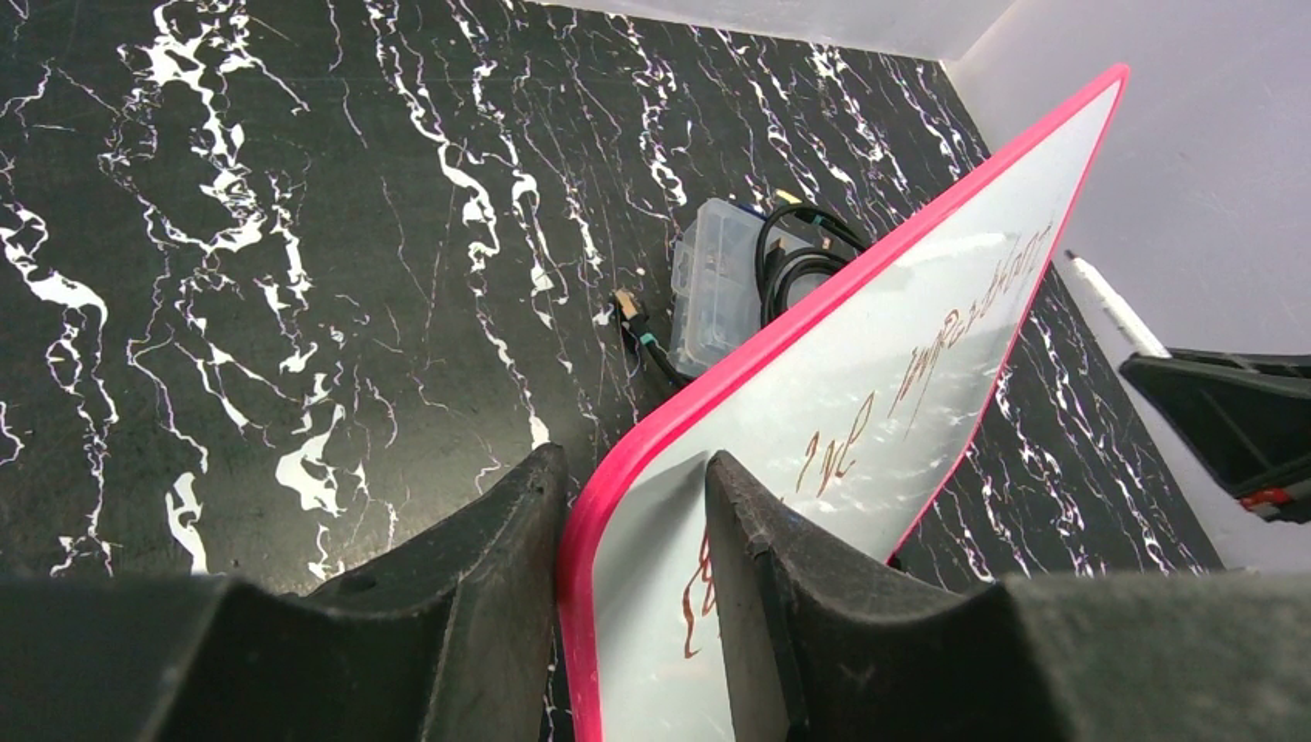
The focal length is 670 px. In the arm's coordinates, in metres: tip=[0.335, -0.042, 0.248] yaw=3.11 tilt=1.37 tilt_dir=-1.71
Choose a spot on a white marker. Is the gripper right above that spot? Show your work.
White marker: at (1116, 308)
Going straight down, the gripper lands at: (632, 457)
Offset right in the picture ~ 0.311 m
Offset up in the picture ~ 0.147 m
Picture right, in the arm's axes = (cos(yaw), sin(yaw)) = (cos(3.11), sin(3.11)) = (-1.000, 0.032)
Picture up, in the arm's axes = (-sin(yaw), cos(yaw)) = (-0.032, -1.000)
Move = offset right * picture right + offset up * picture up = 0.311 * (-1.000, 0.032) + 0.147 * (-0.032, -1.000) = (-0.316, -0.137) m
Goal = tip + move = (0.335, -0.042) + (-0.316, -0.137) = (0.019, -0.179) m
Length of the move = sqrt((-0.316)**2 + (-0.137)**2) = 0.344 m
Lined up (within 0.02 m)? 0.344 >= 0.02, so no
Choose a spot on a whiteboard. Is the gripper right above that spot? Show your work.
Whiteboard: at (844, 402)
Going straight down, the gripper lands at: (632, 457)
Offset right in the picture ~ 0.083 m
Offset up in the picture ~ 0.037 m
Picture right, in the arm's axes = (cos(yaw), sin(yaw)) = (cos(3.11), sin(3.11)) = (-1.000, 0.032)
Picture up, in the arm's axes = (-sin(yaw), cos(yaw)) = (-0.032, -1.000)
Move = offset right * picture right + offset up * picture up = 0.083 * (-1.000, 0.032) + 0.037 * (-0.032, -1.000) = (-0.084, -0.034) m
Goal = tip + move = (0.335, -0.042) + (-0.084, -0.034) = (0.251, -0.076) m
Length of the move = sqrt((-0.084)**2 + (-0.034)**2) = 0.091 m
Lined up (within 0.02 m)? 0.091 >= 0.02, so no
